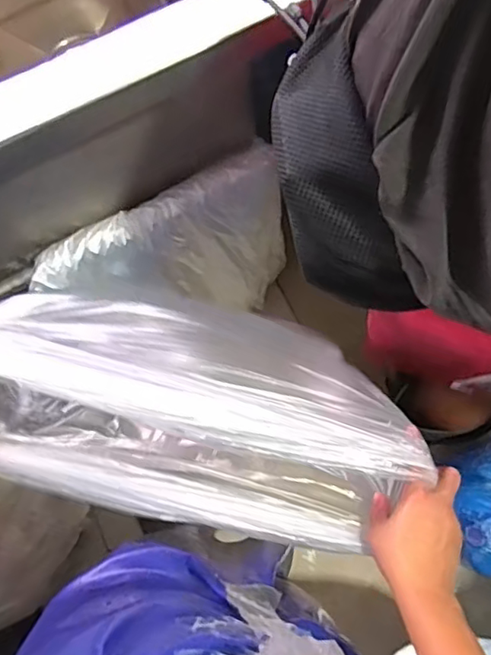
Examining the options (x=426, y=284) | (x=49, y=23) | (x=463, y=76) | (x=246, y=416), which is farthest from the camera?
(x=49, y=23)

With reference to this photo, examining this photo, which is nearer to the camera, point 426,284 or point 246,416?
point 426,284

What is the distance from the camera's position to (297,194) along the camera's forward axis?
43.4cm

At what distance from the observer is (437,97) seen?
33.7 cm

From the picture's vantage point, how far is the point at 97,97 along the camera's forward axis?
0.573 meters

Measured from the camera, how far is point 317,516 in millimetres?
540

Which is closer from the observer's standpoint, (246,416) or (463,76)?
(463,76)

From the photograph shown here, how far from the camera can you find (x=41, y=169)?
69.5 cm

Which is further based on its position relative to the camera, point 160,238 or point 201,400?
point 160,238

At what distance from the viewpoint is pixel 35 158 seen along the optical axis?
650mm

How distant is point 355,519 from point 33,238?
574 millimetres

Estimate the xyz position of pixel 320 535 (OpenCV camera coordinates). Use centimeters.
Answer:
(6.9, 19.0, 53.0)

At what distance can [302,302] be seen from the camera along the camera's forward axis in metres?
1.390

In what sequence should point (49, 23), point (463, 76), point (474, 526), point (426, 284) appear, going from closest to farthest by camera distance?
point (463, 76) < point (426, 284) < point (474, 526) < point (49, 23)

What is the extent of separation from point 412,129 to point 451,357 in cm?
37.5

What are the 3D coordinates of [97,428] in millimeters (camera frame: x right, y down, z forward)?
(-137, 96, 562)

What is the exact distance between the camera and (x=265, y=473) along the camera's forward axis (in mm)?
559

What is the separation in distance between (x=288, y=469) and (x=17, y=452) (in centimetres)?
24.1

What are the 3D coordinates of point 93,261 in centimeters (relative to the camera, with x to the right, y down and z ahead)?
(-21.3, -9.0, 85.9)

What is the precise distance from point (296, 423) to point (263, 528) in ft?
0.327

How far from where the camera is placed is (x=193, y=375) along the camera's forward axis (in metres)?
0.523

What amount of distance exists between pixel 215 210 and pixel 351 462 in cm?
48.5

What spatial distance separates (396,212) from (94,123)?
0.374 m
